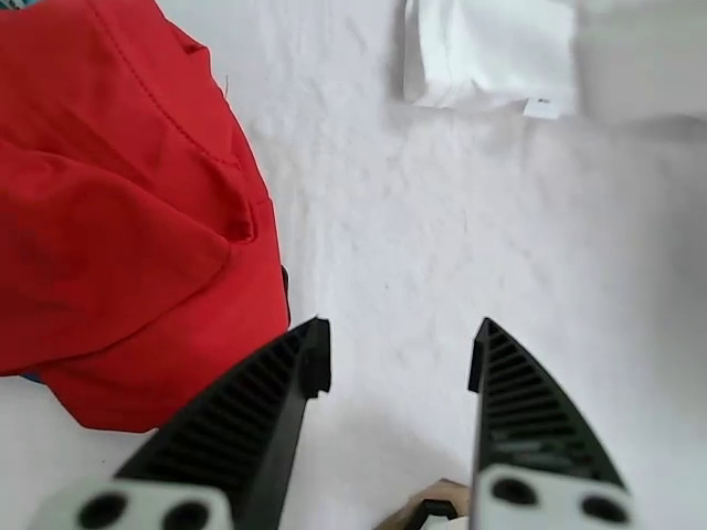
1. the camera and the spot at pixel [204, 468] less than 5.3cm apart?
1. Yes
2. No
2
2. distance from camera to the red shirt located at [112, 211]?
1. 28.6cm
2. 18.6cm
2
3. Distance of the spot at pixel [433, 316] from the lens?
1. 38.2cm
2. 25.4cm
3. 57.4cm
2
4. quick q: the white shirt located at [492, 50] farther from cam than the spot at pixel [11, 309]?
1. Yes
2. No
1
